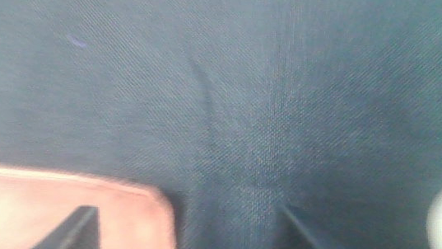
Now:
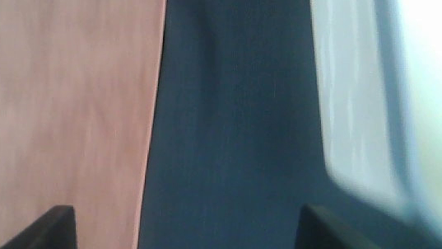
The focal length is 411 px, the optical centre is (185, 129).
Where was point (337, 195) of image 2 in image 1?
out of view
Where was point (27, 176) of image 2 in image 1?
out of view
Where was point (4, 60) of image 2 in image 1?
out of view
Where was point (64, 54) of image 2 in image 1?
out of view
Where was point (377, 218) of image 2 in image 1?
out of view
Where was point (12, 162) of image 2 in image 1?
out of view
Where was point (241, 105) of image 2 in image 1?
out of view
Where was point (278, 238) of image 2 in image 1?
out of view
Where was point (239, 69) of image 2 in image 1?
out of view
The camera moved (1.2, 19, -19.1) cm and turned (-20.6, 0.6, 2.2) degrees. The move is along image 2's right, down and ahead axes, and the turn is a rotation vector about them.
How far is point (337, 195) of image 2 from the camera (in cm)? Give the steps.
Match in image 1: out of view, so can't triangulate
Estimated depth ≈ 37.4 cm
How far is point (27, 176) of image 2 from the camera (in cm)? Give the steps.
Match in image 1: out of view, so can't triangulate
Estimated depth ≈ 38.9 cm
